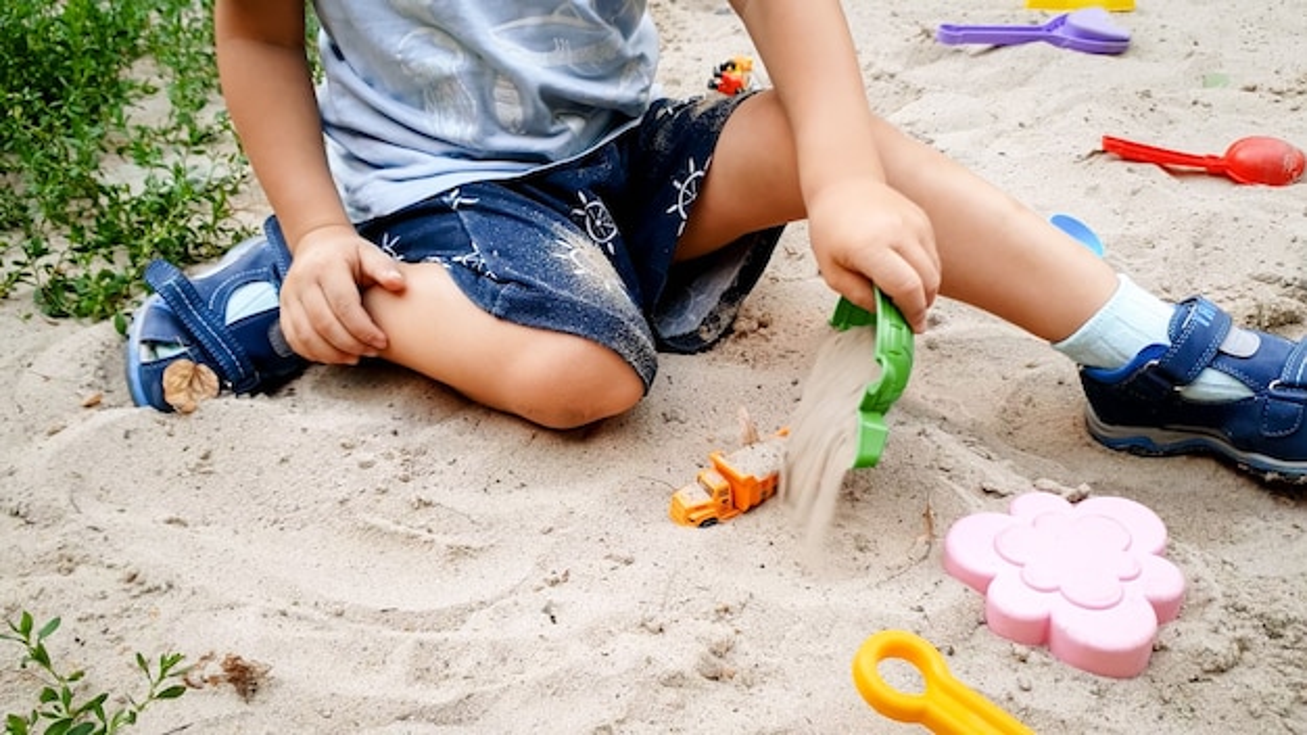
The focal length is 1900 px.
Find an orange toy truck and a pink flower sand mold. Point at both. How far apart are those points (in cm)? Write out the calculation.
Orange toy truck: pixel (731, 485), depth: about 88.7 cm
Pink flower sand mold: pixel (1072, 577), depth: about 82.0 cm
Gap in the image plane: about 14.9 cm
Depth gap = 88.7 - 82.0 = 6.7 cm
Total distance = sqrt(gap in the image plane^2 + depth gap^2) = sqrt(14.9^2 + 6.7^2) = 16.3 cm
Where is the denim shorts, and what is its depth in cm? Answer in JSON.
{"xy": [593, 243], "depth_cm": 100.3}
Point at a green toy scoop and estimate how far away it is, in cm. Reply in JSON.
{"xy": [888, 376], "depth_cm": 79.9}
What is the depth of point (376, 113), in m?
1.020
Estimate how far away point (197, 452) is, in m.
0.939
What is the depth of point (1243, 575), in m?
0.845
